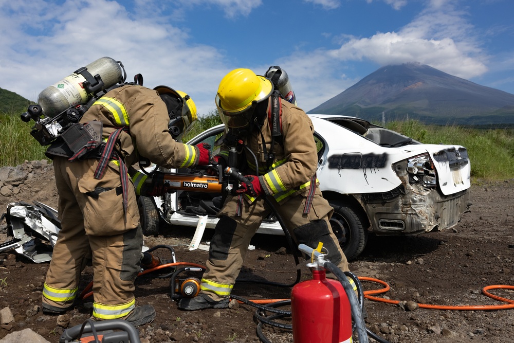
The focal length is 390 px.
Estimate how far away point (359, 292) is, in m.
2.126
